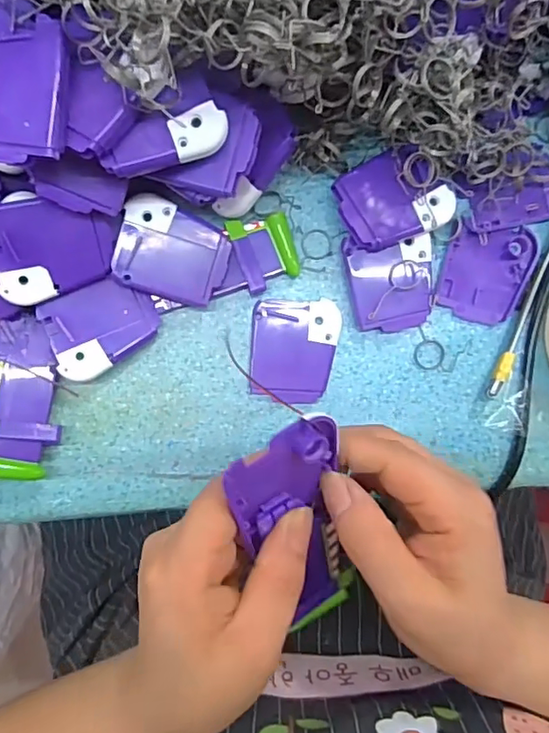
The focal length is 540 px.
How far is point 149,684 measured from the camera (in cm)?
22.5

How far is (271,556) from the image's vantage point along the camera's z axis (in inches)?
8.63

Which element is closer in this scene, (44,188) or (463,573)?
(463,573)

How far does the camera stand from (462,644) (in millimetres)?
225

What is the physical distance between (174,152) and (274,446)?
14.7cm

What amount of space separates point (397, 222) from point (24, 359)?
0.738 ft

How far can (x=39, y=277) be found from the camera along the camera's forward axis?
0.291 meters

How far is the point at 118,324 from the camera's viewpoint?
311 millimetres

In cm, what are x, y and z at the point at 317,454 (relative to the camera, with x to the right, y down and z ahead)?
(1.8, 3.6, 22.4)

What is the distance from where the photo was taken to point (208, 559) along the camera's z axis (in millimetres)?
208

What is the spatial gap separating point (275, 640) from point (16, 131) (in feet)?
0.793

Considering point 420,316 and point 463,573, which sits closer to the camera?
point 463,573

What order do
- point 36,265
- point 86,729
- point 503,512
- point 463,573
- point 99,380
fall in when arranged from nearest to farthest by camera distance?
point 463,573 < point 86,729 < point 36,265 < point 99,380 < point 503,512

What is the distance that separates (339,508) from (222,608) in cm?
6.3

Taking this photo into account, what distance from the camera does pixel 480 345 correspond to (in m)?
0.332

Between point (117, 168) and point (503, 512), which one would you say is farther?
point (503, 512)

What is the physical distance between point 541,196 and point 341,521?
9.34 inches

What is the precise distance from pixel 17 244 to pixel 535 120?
31.2cm

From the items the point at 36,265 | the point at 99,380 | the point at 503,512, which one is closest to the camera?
the point at 36,265

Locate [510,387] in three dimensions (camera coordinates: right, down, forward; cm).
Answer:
(14.5, 1.3, 33.1)

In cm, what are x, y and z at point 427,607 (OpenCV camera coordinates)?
(6.3, 9.9, 22.3)

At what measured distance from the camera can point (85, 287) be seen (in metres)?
0.307

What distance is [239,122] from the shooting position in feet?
0.866
